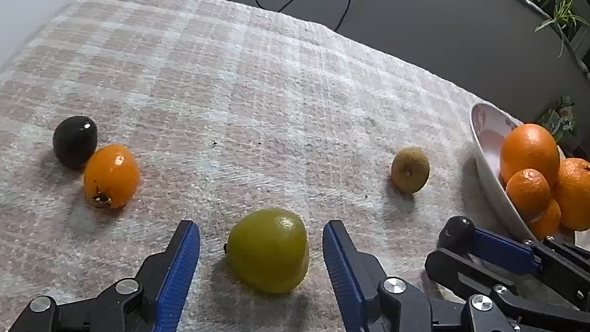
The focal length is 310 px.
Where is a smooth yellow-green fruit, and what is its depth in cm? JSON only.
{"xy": [268, 249], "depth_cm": 10.6}
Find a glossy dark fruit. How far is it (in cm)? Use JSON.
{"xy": [75, 141], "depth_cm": 11.8}
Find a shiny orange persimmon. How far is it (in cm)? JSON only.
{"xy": [111, 175], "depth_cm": 11.1}
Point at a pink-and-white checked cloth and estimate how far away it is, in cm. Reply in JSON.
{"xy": [218, 76], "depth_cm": 19.7}
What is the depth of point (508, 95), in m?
0.665
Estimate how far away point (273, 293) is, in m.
0.116
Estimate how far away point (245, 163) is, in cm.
15.7
